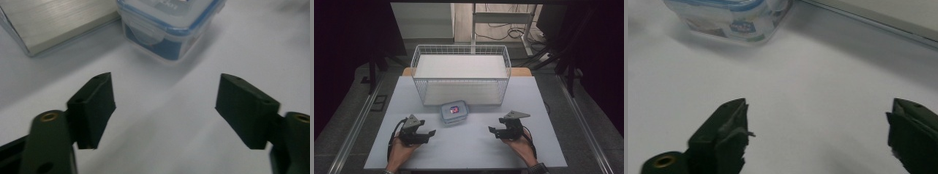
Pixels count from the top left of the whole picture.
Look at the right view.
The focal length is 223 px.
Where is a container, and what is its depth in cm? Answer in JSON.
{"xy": [728, 4], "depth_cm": 18.2}
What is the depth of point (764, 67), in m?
0.205
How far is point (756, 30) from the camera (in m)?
0.206
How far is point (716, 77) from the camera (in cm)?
20.8
